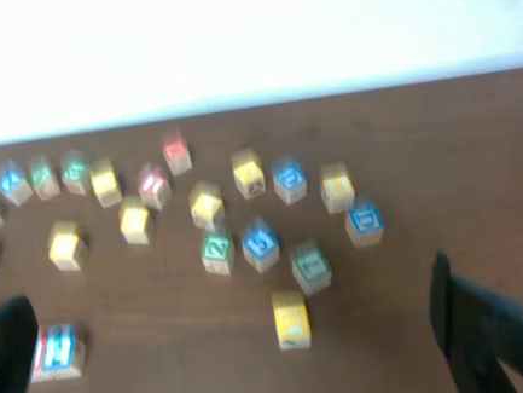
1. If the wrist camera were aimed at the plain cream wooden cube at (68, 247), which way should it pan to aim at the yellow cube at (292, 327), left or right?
right
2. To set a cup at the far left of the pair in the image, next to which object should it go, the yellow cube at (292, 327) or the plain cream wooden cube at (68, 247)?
the plain cream wooden cube
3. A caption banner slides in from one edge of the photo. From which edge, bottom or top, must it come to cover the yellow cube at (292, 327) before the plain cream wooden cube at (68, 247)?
bottom
